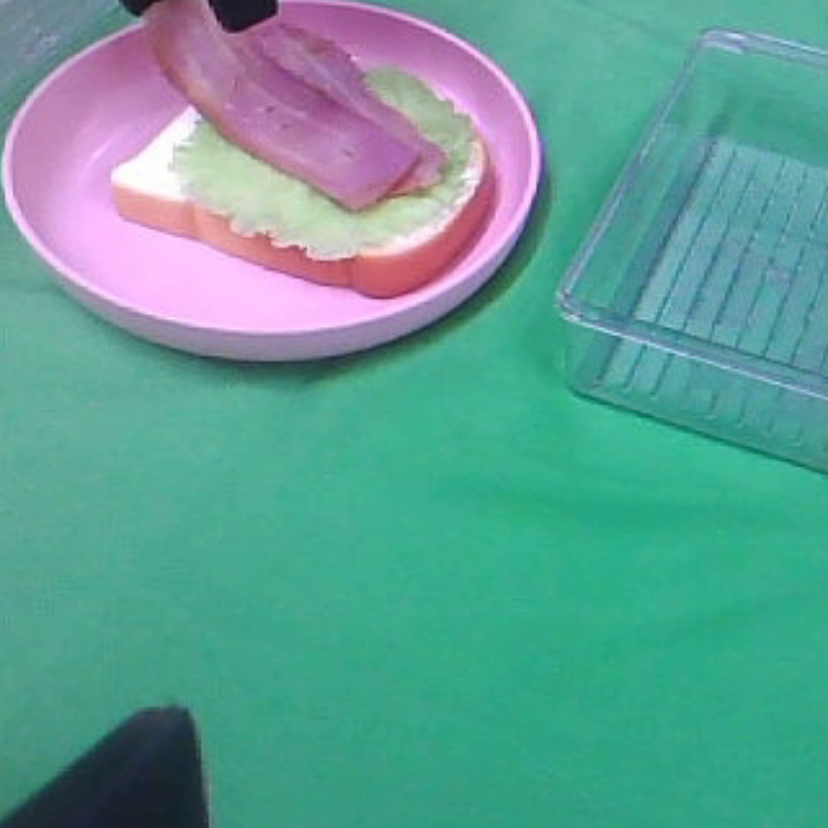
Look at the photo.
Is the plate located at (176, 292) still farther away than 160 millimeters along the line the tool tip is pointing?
yep
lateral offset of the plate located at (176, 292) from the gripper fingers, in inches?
left by 5.3 inches
